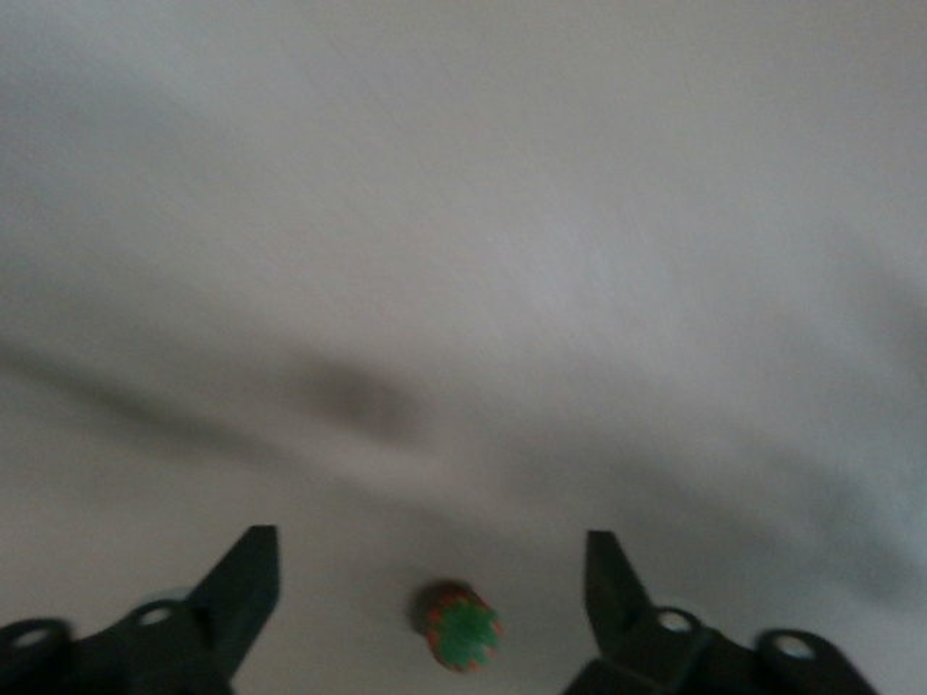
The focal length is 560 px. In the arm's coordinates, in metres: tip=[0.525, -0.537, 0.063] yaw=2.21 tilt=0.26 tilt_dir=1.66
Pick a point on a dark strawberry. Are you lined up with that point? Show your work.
Dark strawberry: at (461, 627)
Where the gripper would land: (406, 474)
Gap right in the picture ≈ 0.018 m
Gap up in the picture ≈ -0.062 m
Picture right, in the arm's axes = (cos(yaw), sin(yaw)) = (cos(2.21), sin(2.21)) = (-0.597, 0.803)
Picture up, in the arm's axes = (-sin(yaw), cos(yaw)) = (-0.803, -0.597)
Move = gap right × picture right + gap up × picture up = 0.018 × (-0.597, 0.803) + (-0.062) × (-0.803, -0.597) = (0.039, 0.051) m
Goal = tip + move = (0.525, -0.537) + (0.039, 0.051) = (0.564, -0.486) m
Distance to move = √(0.039² + 0.051²) = 0.064 m
Lined up (within 0.02 m)? 0.064 ≥ 0.02, so no
